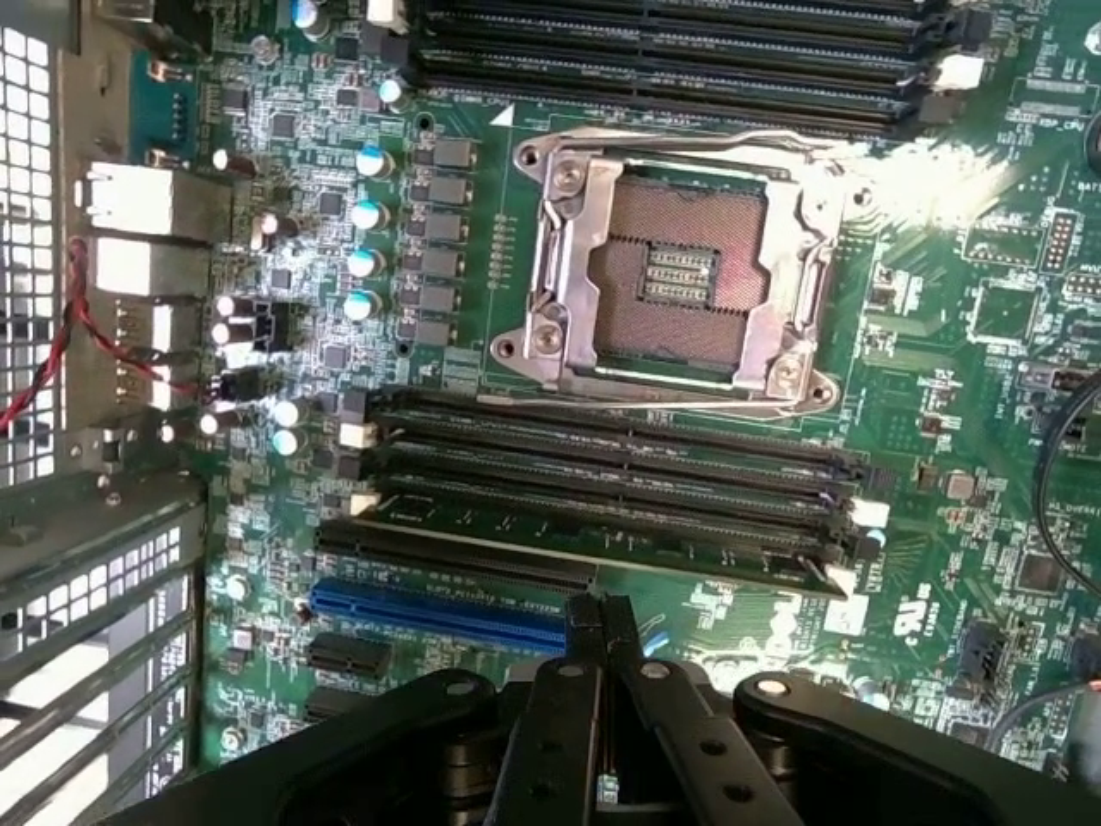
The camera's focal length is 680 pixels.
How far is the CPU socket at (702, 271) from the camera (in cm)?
19.0
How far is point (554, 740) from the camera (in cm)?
8.6
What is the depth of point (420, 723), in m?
0.092
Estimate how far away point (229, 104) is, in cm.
20.1
